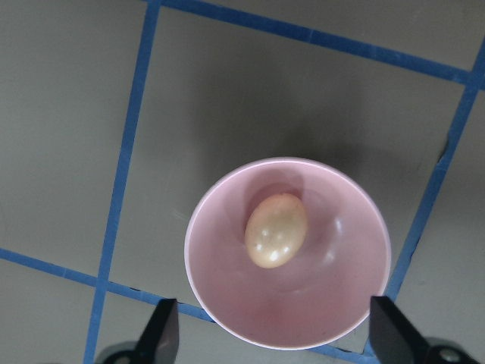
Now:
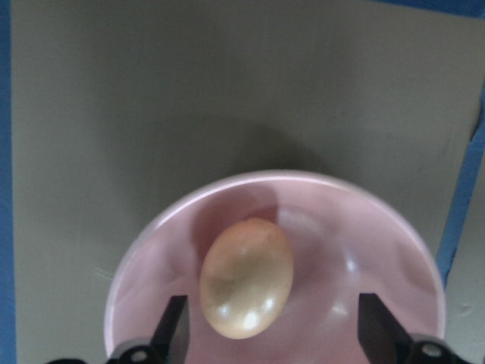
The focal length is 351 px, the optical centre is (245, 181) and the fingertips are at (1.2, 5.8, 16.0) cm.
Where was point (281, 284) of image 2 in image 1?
[297, 237]
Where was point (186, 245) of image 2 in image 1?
[239, 202]
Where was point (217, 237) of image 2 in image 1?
[261, 202]
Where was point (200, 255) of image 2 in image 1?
[248, 211]
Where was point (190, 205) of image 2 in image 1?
[244, 172]
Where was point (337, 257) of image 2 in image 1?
[333, 225]
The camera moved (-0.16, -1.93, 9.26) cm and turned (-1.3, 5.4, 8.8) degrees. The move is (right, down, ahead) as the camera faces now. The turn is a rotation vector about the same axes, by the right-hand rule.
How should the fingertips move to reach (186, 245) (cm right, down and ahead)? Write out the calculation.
Match in image 1: (239, 202)
Lens distortion: small
Without the rotation = (239, 202) rotated by (1.3, -5.4, -8.8) degrees = (209, 197)
Disparity in y = 197 - 245 = -48 px
Pixels from centre = 197 - 181 = 16 px
Depth = (focal length × move down - pixels from centre × move ahead) / disparity = (351 × (-1.93) - 16 × 9.26) / (-48) = (-677.43 - 148.16) / (-48) = -825.59 / (-48) = 17.2 cm
Right of the camera = (x - centre x) × depth / focal length = (186 - 245) × 17.2 / 351 = -2.9 cm
Down from the camera = (y - centre y) × depth / focal length = (245 - 181) × 17.2 / 351 = 3.1 cm
Offset = (right, down, depth) - fingertips = (-2.9, 3.1, 17.2) - (1.2, 5.8, 16.0) = (-4.1, -2.7, 1.2) cm
Is that point where the fingertips would close? no
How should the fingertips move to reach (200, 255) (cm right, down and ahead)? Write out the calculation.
Match in image 1: (248, 211)
Lens distortion: small
Without the rotation = (248, 211) rotated by (1.3, -5.4, -8.8) degrees = (219, 205)
Disparity in y = 205 - 255 = -50 px
Pixels from centre = 205 - 181 = 24 px
Depth = (focal length × move down - pixels from centre × move ahead) / disparity = (351 × (-1.93) - 24 × 9.26) / (-50) = (-677.43 - 222.24) / (-50) = -899.67 / (-50) = 18.0 cm
Right of the camera = (x - centre x) × depth / focal length = (200 - 245) × 18.0 / 351 = -2.3 cm
Down from the camera = (y - centre y) × depth / focal length = (255 - 181) × 18.0 / 351 = 3.8 cm
Offset = (right, down, depth) - fingertips = (-2.3, 3.8, 18.0) - (1.2, 5.8, 16.0) = (-3.5, -2.0, 2.0) cm
Is that point where the fingertips would close? no
